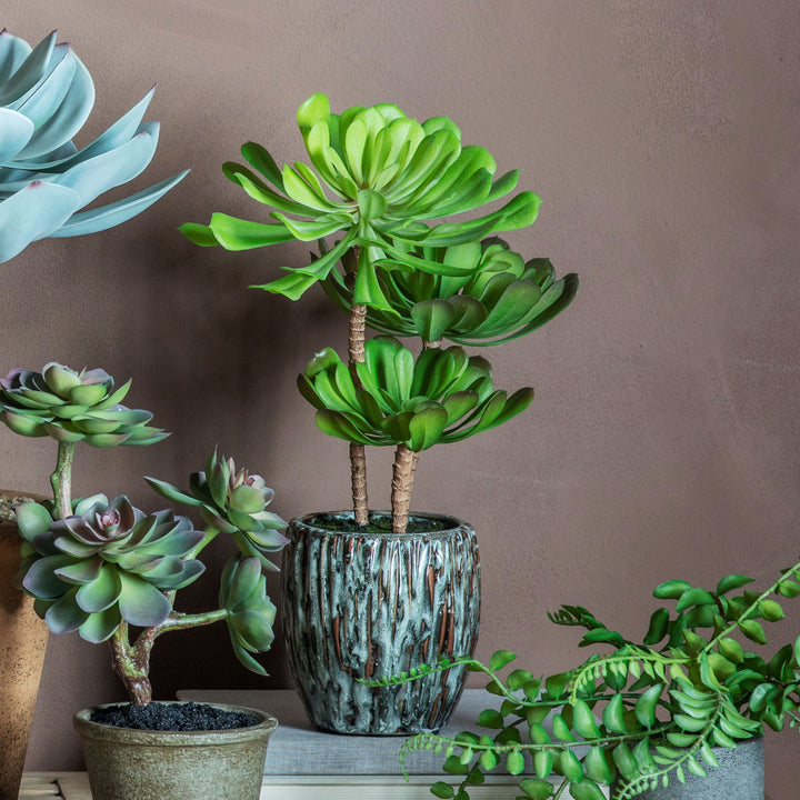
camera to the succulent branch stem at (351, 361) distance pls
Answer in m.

1.076

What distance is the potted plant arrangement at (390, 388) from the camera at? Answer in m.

1.067

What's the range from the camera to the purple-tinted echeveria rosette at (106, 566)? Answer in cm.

92.4

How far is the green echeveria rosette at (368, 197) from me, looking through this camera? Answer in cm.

100.6

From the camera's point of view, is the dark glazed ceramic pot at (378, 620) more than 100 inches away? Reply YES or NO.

NO

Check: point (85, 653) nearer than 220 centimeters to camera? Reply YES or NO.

YES

